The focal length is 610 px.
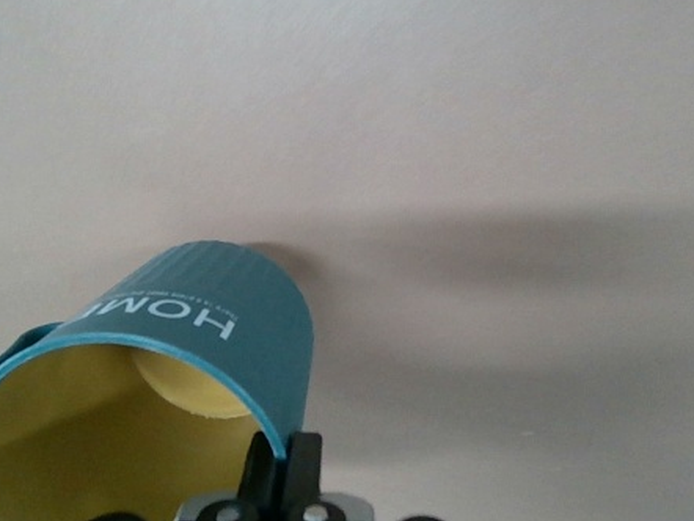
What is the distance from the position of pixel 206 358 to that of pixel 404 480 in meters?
0.179

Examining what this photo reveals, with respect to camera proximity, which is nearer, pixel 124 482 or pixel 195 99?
pixel 124 482

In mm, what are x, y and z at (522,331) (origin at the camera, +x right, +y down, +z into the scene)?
(73, 30, 258)

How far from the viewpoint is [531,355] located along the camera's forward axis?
0.854ft

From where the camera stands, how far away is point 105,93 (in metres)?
0.250

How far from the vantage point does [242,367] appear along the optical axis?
14.2 cm

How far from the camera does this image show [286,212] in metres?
0.256

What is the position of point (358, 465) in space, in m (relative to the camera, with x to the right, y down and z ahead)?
(0.005, 0.095, 0.284)

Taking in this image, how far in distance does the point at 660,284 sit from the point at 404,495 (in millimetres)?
146

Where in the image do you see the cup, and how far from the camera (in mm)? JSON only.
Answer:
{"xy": [140, 378], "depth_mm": 232}

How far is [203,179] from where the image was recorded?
0.838ft

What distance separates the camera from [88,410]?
0.643 ft

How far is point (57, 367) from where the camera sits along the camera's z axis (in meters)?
0.179

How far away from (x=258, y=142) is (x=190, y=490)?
0.135 meters

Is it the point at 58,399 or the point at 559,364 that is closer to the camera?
the point at 58,399

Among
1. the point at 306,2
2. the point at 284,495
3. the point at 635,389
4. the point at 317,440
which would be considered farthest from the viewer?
the point at 635,389

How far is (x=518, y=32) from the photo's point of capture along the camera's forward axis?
0.226 meters

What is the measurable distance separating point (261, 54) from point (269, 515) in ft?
0.577
